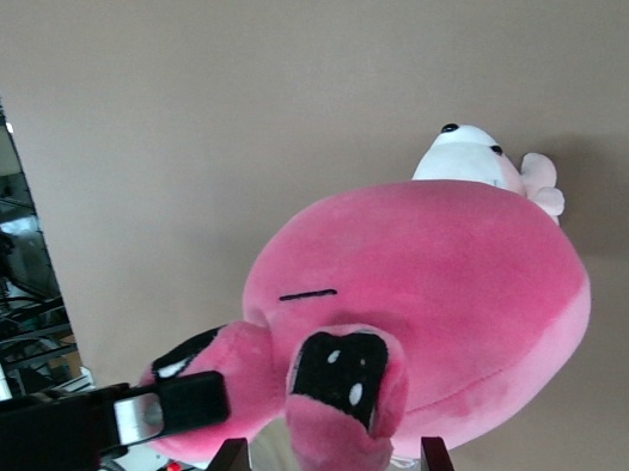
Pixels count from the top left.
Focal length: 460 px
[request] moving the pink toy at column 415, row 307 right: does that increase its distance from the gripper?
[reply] yes
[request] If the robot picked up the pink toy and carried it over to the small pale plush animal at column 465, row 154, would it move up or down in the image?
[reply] up
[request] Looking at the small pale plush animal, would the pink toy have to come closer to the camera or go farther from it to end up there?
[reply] farther
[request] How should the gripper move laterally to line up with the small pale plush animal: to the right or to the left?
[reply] right
